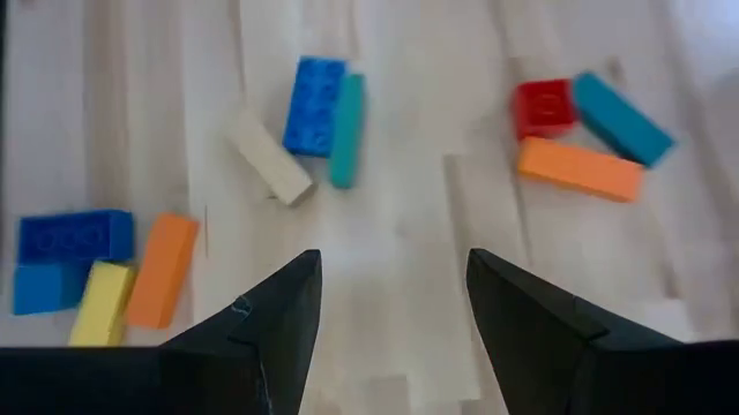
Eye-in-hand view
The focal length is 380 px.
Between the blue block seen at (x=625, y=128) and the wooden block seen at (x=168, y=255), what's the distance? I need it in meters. Approx. 0.300 meters.
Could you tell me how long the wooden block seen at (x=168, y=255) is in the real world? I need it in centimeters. Approx. 7.0 centimeters.
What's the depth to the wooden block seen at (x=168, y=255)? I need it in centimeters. Approx. 23.5 centimeters.
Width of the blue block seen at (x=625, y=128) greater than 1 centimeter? Yes.
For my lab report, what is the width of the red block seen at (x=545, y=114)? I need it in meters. Approx. 0.035 meters.
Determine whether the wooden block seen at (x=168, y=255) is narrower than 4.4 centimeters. Yes.
